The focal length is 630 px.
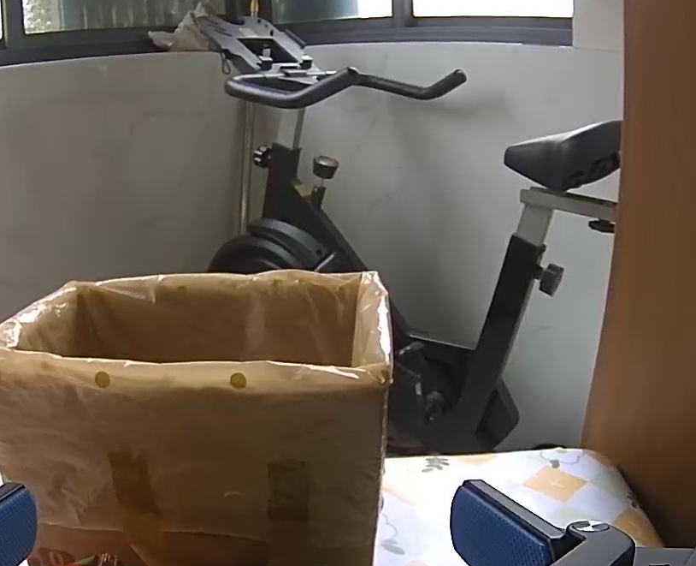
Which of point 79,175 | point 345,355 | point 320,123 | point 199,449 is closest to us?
point 199,449

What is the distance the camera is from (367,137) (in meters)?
1.564

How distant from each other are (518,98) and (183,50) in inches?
34.33

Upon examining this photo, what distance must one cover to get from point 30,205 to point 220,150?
553 millimetres

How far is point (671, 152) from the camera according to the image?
0.594 m

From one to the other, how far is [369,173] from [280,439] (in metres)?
1.248

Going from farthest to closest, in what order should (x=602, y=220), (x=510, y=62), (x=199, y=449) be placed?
1. (x=510, y=62)
2. (x=602, y=220)
3. (x=199, y=449)

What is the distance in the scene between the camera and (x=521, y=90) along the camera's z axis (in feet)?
4.153

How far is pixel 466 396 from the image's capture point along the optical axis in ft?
3.989

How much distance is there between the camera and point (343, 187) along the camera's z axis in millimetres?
1657

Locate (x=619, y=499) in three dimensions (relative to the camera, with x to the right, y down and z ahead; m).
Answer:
(0.289, 0.214, 0.611)

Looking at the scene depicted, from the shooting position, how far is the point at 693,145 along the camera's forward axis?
576 mm

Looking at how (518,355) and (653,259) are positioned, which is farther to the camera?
(518,355)

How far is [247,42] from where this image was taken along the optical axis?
1.332 metres

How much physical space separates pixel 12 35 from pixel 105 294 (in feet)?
3.670

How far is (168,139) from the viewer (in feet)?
5.175

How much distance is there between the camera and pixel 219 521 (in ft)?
1.373

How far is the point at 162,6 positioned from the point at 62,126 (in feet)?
1.875

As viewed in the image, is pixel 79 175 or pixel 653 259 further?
pixel 79 175

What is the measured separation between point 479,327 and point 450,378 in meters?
0.247

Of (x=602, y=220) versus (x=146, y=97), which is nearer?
(x=602, y=220)

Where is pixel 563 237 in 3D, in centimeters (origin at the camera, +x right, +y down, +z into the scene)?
(43.4, -9.7, 126.6)

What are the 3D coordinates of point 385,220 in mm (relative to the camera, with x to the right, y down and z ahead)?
(92, -152, 1591)
